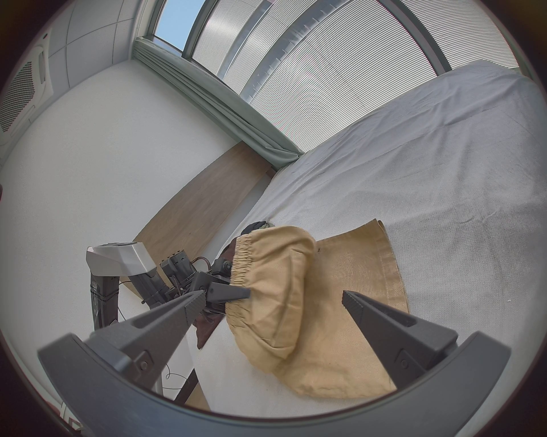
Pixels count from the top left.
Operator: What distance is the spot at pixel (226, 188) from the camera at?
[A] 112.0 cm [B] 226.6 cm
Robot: A
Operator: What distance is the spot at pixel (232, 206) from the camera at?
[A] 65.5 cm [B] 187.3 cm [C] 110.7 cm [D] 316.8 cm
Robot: C
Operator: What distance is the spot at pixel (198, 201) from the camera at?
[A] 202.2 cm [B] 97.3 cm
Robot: B
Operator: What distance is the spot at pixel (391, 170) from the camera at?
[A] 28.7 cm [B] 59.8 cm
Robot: A
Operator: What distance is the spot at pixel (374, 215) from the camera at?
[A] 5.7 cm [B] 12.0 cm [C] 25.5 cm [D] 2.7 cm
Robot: C
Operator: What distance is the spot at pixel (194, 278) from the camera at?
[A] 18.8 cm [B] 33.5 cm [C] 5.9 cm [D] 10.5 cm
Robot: A
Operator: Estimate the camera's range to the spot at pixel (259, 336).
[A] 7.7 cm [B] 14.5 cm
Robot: B
